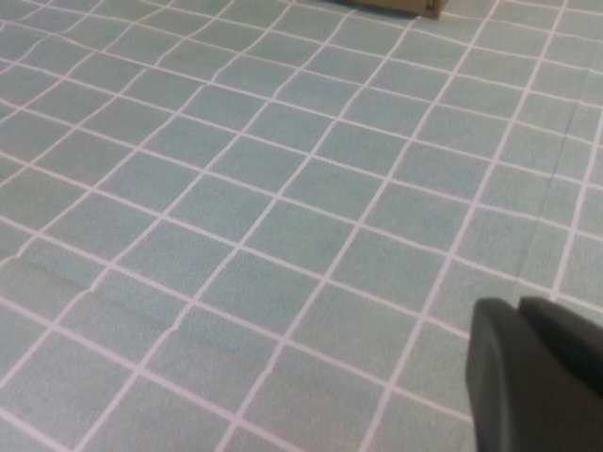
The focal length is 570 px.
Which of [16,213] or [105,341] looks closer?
[105,341]

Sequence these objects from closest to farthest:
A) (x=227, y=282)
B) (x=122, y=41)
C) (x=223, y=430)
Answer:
(x=223, y=430), (x=227, y=282), (x=122, y=41)

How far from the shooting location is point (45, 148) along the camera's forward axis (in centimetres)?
34.4

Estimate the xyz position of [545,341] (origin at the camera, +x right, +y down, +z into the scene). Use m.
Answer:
(0.038, 0.016, 0.086)

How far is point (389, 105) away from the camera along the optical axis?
364 millimetres

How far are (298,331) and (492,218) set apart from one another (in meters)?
0.120

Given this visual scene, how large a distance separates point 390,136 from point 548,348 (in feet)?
0.893

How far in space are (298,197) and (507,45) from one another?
215 millimetres

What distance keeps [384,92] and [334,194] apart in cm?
10.4

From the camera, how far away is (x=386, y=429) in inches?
8.54

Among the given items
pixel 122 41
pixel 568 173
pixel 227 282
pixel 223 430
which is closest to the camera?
pixel 223 430

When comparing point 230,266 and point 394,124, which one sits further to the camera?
point 394,124

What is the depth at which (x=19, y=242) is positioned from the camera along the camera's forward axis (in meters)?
0.291

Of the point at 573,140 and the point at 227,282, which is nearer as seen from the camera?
the point at 227,282

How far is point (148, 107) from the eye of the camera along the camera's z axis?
1.216ft

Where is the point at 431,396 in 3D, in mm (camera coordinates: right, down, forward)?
(54, 65, 226)

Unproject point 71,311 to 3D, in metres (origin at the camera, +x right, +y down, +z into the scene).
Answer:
(-0.101, 0.036, 0.260)

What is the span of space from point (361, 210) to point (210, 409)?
130 millimetres

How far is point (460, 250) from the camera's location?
0.913 feet

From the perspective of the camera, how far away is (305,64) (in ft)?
1.317

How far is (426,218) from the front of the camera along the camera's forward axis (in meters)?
0.294

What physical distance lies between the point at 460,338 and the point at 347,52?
0.803 feet

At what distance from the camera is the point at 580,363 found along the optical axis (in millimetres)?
77
